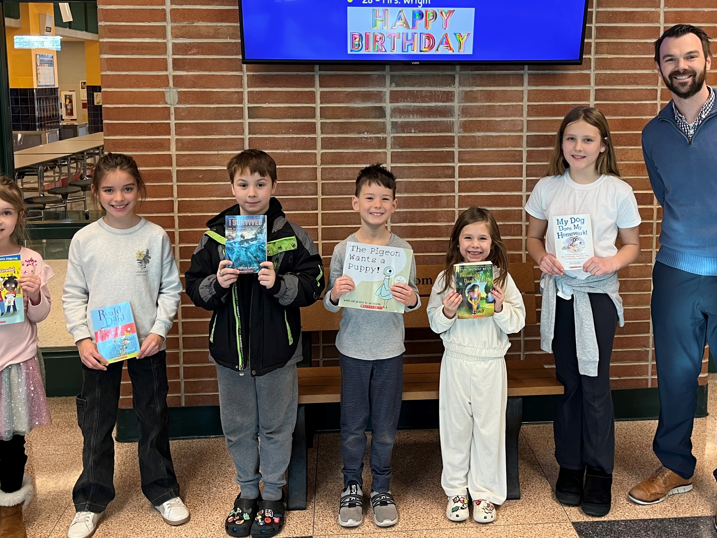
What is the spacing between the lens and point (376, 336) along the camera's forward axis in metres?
3.10

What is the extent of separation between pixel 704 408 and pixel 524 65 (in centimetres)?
212

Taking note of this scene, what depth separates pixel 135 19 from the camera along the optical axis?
3654 mm

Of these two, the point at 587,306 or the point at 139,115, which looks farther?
the point at 139,115

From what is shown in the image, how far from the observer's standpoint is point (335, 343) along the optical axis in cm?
356

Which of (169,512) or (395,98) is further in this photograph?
(395,98)

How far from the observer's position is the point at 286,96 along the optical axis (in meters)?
3.76

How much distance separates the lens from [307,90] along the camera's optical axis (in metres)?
3.76

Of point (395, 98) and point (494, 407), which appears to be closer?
point (494, 407)

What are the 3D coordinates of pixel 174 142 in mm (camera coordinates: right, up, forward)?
(-906, 624, 3753)

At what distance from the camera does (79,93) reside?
27.0 feet

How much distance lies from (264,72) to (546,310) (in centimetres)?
177

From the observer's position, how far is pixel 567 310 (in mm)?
3200

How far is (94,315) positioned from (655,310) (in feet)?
7.72

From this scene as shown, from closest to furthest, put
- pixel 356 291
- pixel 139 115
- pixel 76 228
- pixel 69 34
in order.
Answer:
1. pixel 356 291
2. pixel 139 115
3. pixel 76 228
4. pixel 69 34

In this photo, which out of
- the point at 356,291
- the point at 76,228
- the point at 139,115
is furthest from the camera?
the point at 76,228

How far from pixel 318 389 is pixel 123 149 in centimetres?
154

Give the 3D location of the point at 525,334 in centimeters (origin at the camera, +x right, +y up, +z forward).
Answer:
(89, -35, 403)

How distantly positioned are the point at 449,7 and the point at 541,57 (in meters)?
0.52

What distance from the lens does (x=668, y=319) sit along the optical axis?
126 inches

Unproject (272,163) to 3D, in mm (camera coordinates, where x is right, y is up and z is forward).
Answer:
(-338, 414, 2983)

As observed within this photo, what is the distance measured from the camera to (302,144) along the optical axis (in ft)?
12.5

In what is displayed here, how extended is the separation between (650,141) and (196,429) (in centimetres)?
265
